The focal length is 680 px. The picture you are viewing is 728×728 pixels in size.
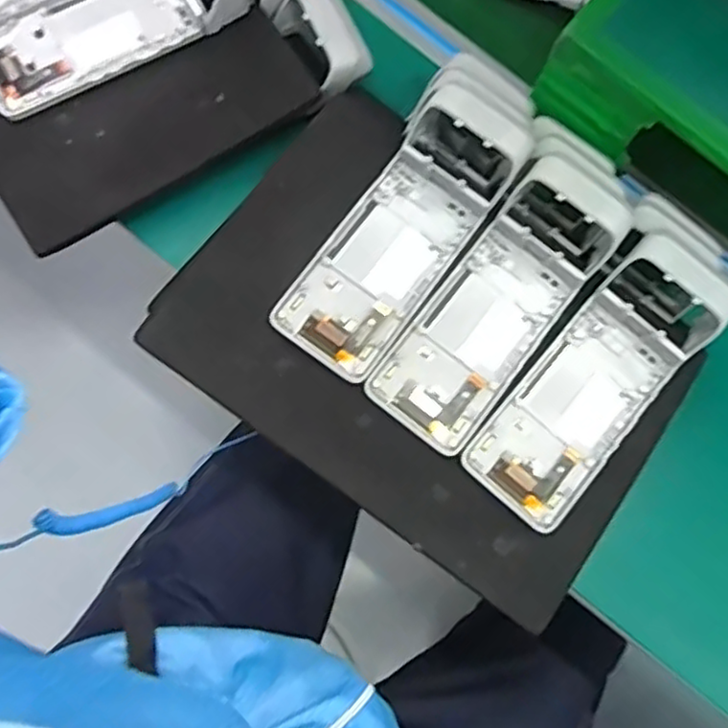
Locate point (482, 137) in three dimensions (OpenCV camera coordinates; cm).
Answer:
(8.3, -15.9, 48.1)

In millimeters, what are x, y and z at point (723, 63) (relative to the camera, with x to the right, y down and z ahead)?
(273, -228, 519)

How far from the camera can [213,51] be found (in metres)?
0.53

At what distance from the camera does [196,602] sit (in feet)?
1.93

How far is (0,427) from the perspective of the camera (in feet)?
1.15

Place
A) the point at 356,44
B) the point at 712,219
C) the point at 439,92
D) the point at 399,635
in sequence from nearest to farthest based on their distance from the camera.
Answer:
the point at 439,92
the point at 356,44
the point at 712,219
the point at 399,635

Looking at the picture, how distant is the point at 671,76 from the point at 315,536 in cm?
50.1

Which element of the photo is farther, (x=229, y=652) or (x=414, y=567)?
(x=414, y=567)

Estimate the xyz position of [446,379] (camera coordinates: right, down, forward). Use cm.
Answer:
(5.9, 1.1, 48.5)

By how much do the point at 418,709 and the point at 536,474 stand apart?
0.32 m

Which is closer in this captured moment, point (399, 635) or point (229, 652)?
point (229, 652)

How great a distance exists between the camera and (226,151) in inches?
20.59

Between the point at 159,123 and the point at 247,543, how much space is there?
14.80 inches

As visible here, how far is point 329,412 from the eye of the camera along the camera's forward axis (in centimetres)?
48.0

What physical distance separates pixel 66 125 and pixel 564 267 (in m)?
0.39

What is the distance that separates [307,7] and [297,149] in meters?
0.12

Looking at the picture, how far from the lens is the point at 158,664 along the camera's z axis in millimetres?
524

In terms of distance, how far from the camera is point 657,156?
0.61m

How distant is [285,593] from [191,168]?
40.0 centimetres

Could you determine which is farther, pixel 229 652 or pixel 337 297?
pixel 229 652

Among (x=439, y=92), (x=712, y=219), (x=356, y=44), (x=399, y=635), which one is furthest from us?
(x=399, y=635)

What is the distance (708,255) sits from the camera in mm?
518

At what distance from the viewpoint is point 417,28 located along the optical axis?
626 millimetres
